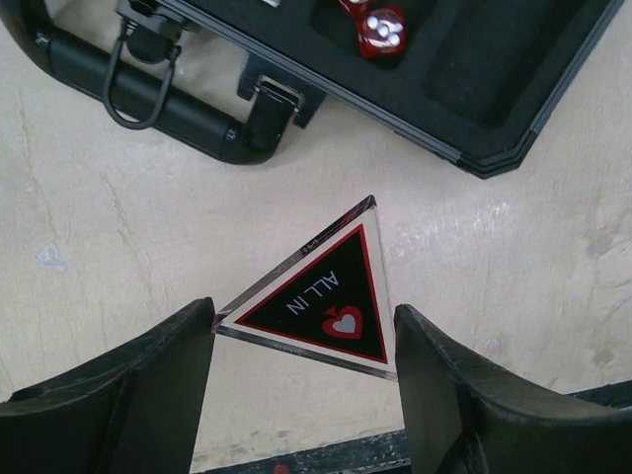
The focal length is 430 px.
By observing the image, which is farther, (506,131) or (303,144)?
(303,144)

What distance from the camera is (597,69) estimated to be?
22.0 cm

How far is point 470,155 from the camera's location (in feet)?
0.602

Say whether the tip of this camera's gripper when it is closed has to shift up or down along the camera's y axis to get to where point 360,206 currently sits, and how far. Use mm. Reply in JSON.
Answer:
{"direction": "up", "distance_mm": 34}

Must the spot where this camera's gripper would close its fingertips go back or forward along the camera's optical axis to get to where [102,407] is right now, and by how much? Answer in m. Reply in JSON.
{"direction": "back", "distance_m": 0.078}

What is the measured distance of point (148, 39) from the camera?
0.602ft

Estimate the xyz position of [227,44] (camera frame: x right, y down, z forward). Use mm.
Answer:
(-45, -98, 219)

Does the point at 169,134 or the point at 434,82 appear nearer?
the point at 434,82

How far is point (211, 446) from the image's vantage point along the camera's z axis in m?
0.302

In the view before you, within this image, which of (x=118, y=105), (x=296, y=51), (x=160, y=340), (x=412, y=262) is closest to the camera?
(x=160, y=340)

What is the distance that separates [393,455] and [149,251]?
219 mm

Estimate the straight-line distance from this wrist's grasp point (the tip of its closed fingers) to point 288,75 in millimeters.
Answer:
96

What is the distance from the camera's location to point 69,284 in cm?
26.2

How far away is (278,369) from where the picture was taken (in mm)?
280

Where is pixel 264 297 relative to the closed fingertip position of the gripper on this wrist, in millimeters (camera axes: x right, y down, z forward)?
(-13, -5, -9)

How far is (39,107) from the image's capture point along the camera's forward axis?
0.229 metres

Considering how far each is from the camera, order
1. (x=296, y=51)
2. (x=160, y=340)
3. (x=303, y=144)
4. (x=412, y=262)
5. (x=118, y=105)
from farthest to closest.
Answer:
1. (x=412, y=262)
2. (x=303, y=144)
3. (x=118, y=105)
4. (x=296, y=51)
5. (x=160, y=340)

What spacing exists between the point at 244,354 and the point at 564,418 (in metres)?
0.250

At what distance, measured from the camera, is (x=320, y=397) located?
0.288 meters

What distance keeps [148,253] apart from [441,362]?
0.686 feet

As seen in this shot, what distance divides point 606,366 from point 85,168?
350 mm

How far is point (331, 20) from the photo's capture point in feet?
0.565

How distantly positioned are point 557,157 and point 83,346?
1.019 feet

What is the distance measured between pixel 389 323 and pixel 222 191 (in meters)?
0.138

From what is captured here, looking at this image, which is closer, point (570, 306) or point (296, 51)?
point (296, 51)

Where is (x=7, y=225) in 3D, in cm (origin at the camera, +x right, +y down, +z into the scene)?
(-18.0, -0.7, 25.0)

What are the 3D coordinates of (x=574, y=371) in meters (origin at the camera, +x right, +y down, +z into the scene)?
(0.174, 0.091, 0.280)
